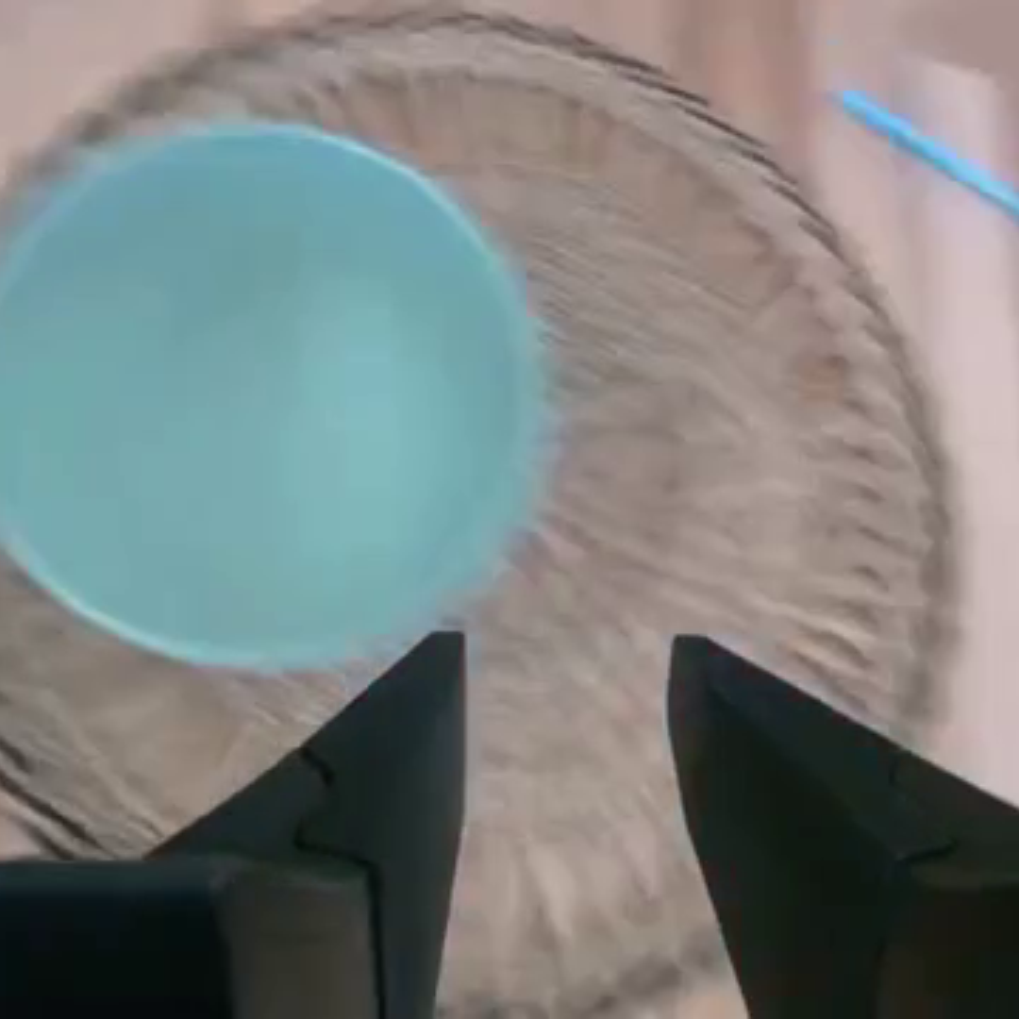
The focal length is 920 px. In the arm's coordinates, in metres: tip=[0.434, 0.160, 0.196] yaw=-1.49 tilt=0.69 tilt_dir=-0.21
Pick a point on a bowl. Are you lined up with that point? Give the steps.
Bowl: pixel (244, 372)
Spot straight below the gripper: (375, 744)
Offset right in the image ≈ -0.048 m
Offset up in the image ≈ 0.111 m
Image right, in the arm's axes = (cos(yaw), sin(yaw)) = (cos(-1.49), sin(-1.49)) = (0.081, -0.997)
Image up, in the arm's axes = (-sin(yaw), cos(yaw)) = (0.997, 0.081)
Move = offset right × image right + offset up × image up = -0.048 × (0.081, -0.997) + 0.111 × (0.997, 0.081) = (0.107, 0.057) m
Target = tip + move = (0.434, 0.160) + (0.107, 0.057) = (0.541, 0.217) m
Length of the move = √(0.107² + 0.057²) = 0.121 m
Lined up (within 0.02 m)? 0.121 ≥ 0.02, so no
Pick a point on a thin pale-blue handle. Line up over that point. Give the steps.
Thin pale-blue handle: pixel (861, 108)
Spot straight below the gripper: (375, 744)
Offset right in the image ≈ 0.213 m
Offset up in the image ≈ 0.285 m
Image right, in the arm's axes = (cos(yaw), sin(yaw)) = (cos(-1.49), sin(-1.49)) = (0.081, -0.997)
Image up, in the arm's axes = (-sin(yaw), cos(yaw)) = (0.997, 0.081)
Move = offset right × image right + offset up × image up = 0.213 × (0.081, -0.997) + 0.285 × (0.997, 0.081) = (0.301, -0.189) m
Target = tip + move = (0.434, 0.160) + (0.301, -0.189) = (0.735, -0.029) m
Length of the move = √(0.301² + (-0.189)²) = 0.355 m
Already lined up (within 0.02 m)? 0.355 ≥ 0.02, so no
